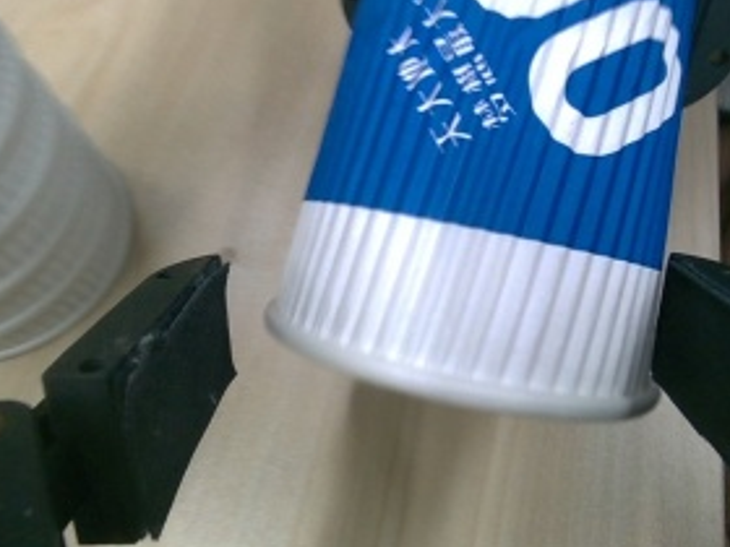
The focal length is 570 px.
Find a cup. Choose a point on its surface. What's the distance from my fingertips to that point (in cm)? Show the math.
Where the fingertips would meet: pixel (434, 288), depth ≈ 11.4 cm
Cup: pixel (473, 282), depth ≈ 7.9 cm
Forward = object depth - fingertip depth = 7.9 - 11.4 = -3.5 cm
Right of the fingertips ≈ 0.3 cm
Down from the fingertips ≈ -0.3 cm
Distance = √(forward² + right² + down²) = √((-3.5)² + 0.3² + (-0.3)²) = 3.5 cm
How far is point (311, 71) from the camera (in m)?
0.211
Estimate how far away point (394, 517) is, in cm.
14.7
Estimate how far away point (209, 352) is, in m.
0.090
